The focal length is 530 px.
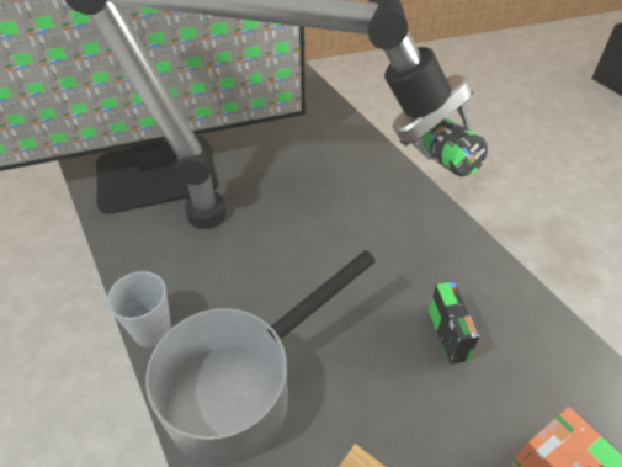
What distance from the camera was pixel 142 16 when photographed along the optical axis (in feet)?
2.57

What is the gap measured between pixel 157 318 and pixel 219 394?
13.3 centimetres

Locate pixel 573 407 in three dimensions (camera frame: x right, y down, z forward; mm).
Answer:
(342, 227, 709)

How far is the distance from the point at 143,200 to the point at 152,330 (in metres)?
0.31

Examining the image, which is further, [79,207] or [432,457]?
[79,207]

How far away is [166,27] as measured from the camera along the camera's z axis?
31.71 inches

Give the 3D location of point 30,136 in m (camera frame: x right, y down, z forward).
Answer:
(-0.473, -0.164, 0.874)

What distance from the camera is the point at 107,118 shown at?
891 millimetres

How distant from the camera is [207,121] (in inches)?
37.49

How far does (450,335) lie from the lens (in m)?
0.73

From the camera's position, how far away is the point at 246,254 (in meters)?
0.88

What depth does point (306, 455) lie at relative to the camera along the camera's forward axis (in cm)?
67.0

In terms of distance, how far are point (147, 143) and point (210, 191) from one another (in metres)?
0.17

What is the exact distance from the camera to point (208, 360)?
751 mm

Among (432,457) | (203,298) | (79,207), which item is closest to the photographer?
(432,457)

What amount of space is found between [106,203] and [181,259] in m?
0.20
